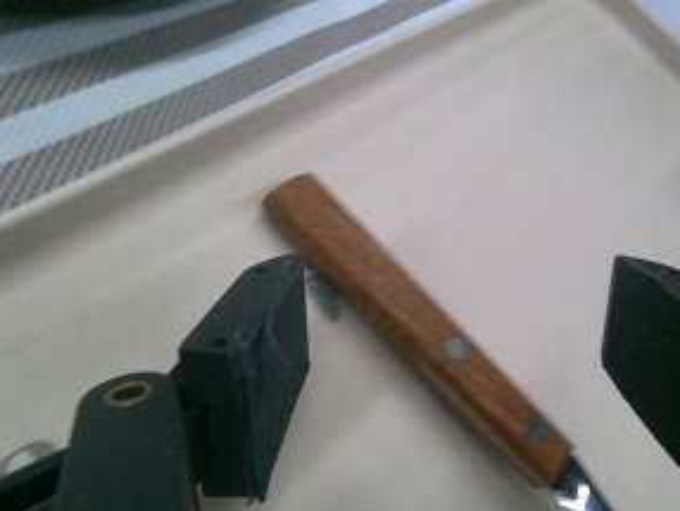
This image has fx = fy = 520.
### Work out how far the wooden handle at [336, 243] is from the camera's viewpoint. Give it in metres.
0.130 m.

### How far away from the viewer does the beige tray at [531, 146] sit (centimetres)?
20.1 cm.

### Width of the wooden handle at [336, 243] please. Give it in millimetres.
14 mm.

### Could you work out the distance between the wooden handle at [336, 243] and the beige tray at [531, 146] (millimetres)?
107 mm.

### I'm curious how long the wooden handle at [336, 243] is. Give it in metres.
0.099 m.

